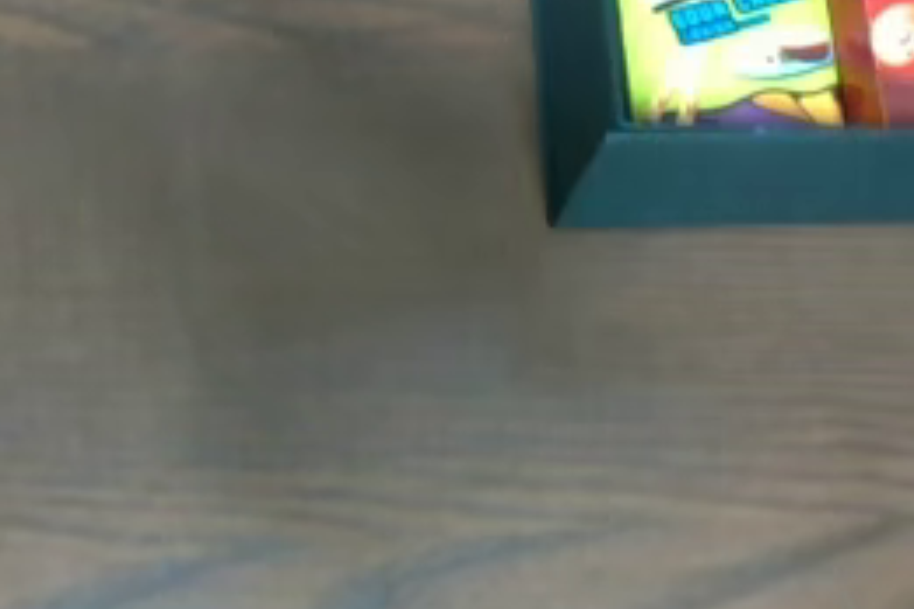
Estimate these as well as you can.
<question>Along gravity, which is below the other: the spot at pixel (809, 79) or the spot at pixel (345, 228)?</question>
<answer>The spot at pixel (345, 228)</answer>
